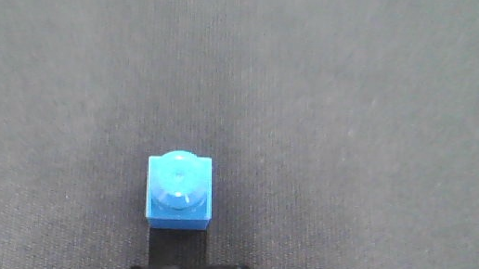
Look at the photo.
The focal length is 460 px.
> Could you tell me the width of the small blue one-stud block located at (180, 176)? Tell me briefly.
0.031 m, roughly.
